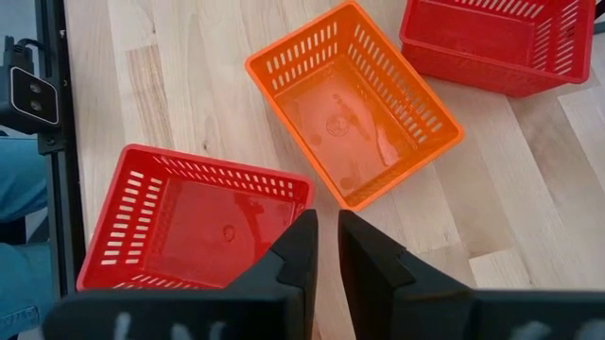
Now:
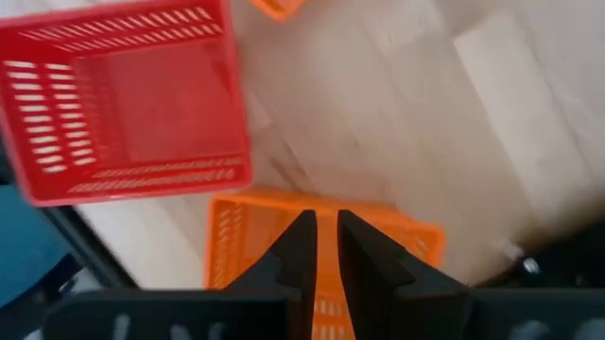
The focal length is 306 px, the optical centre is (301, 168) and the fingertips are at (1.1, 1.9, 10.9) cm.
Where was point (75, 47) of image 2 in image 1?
[177, 172]
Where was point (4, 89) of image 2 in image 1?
[118, 189]
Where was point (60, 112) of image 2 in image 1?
[139, 216]
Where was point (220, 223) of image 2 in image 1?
out of view
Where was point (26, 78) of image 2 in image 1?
[134, 185]
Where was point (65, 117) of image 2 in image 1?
[140, 220]
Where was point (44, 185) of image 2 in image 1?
[95, 275]
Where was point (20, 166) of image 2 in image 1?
[90, 254]
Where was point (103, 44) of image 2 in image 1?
[198, 177]
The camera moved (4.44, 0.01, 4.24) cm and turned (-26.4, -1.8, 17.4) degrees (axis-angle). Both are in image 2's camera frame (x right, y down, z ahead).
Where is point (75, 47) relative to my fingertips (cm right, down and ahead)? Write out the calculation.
Match in image 1: (177, 172)
Lens distortion: small
With the camera's turn undone = (177, 172) rotated by (26.4, 1.8, -17.4) degrees = (164, 65)
Parallax in x = 164 - 75 = 89 px
Pixels from centre = 164 - 301 = -137 px
Depth = (focal length * move right - pixels from centre * move ahead) / parallax = (306 * 4.44 - (-137) * 4.24) / 89 = (1358.64 - (-580.88)) / 89 = 1939.52 / 89 = 21.8 cm
Right of the camera ≈ -16.4 cm
Down from the camera ≈ -8.8 cm
From the fingertips = (right, down, depth) - fingertips = (-16.4, -8.8, 21.8) - (1.1, 1.9, 10.9) = (-17.5, -10.7, 10.9) cm
Between the fingers? no
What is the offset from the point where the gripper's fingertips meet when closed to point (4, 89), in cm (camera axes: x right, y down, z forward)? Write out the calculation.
Match in image 1: (118, 189)
Lens distortion: small
With the camera's turn undone = (118, 189) rotated by (26.4, 1.8, -17.4) degrees = (118, 101)
Parallax in x = 118 - 4 = 114 px
Pixels from centre = 118 - 301 = -183 px
Depth = (focal length * move right - pixels from centre * move ahead) / parallax = (306 * 4.44 - (-183) * 4.24) / 114 = (1358.64 - (-775.92)) / 114 = 2134.56 / 114 = 18.7 cm
Right of the camera ≈ -18.4 cm
Down from the camera ≈ -5.0 cm
From the fingertips = (right, down, depth) - fingertips = (-18.4, -5.0, 18.7) - (1.1, 1.9, 10.9) = (-19.5, -6.9, 7.8) cm
Between the fingers? no
